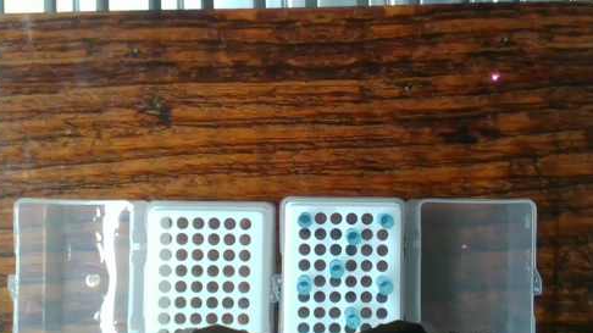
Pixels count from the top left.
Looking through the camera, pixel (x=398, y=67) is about 422 mm away.
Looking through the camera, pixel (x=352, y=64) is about 423 mm away.
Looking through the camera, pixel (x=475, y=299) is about 417 mm away.
